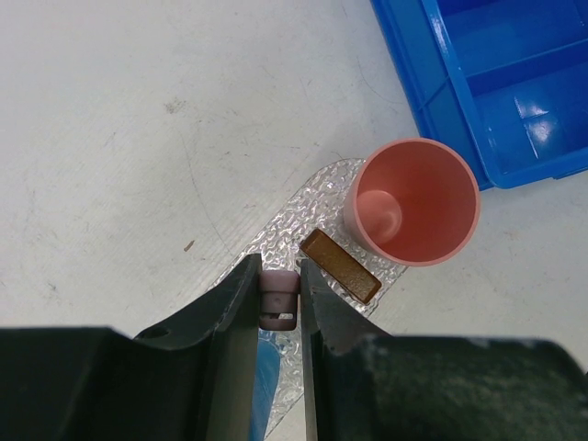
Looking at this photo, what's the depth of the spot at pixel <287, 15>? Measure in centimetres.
34.3 cm
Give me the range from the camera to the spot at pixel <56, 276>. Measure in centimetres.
31.6 cm
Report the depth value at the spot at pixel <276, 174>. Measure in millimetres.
328 mm
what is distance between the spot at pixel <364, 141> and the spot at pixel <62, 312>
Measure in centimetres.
31.0 cm
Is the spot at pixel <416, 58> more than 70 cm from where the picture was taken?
no
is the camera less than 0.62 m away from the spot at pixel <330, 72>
yes
